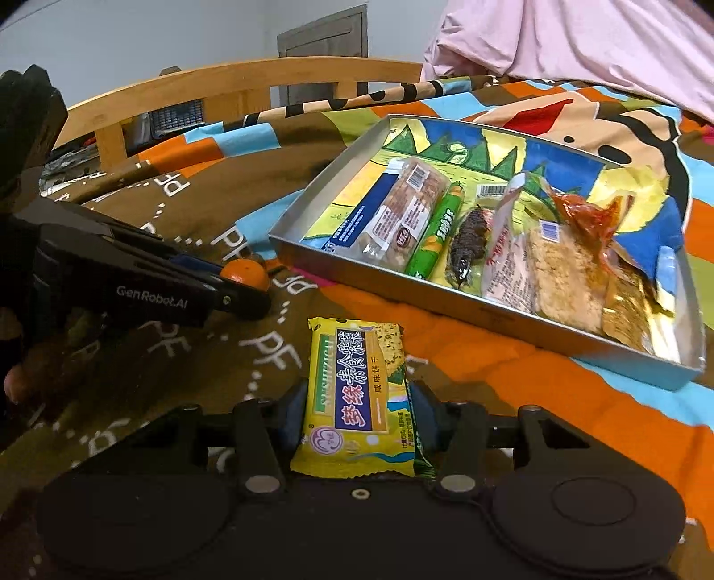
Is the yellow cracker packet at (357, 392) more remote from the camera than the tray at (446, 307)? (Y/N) N.
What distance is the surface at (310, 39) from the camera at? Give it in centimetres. 136.6 centimetres or so.
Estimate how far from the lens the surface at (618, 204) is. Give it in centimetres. Somewhere near 16.5 centimetres.
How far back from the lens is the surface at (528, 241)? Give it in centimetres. It's about 22.8 centimetres away.
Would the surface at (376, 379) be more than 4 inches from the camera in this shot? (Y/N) Y.
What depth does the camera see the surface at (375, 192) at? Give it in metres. Around 0.302 metres.
